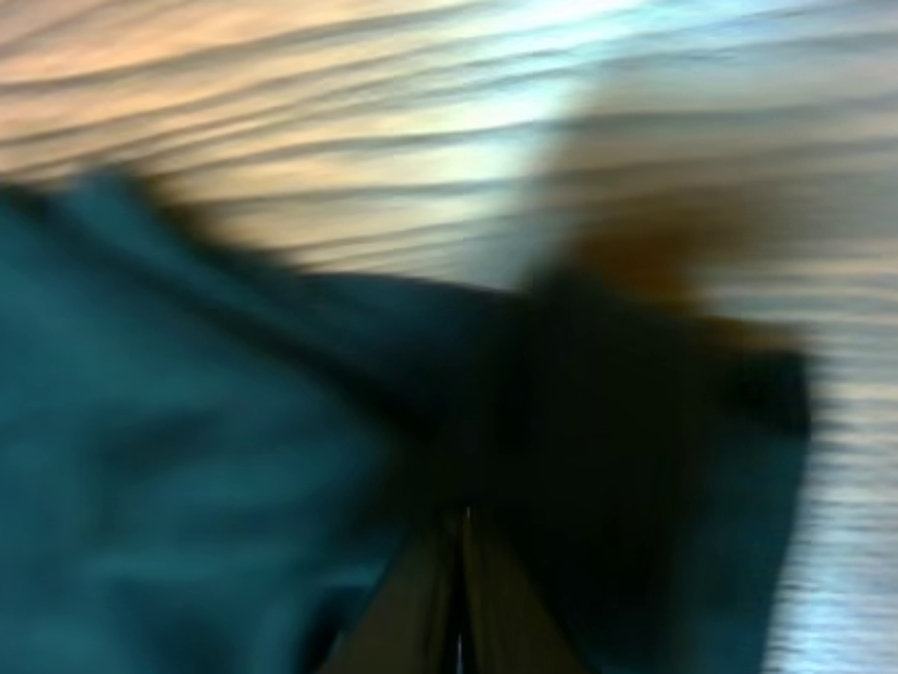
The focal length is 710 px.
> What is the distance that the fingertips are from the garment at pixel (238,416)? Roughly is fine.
Around 74 millimetres.
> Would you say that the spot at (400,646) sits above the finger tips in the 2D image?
No.
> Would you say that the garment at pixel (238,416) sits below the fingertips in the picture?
No.
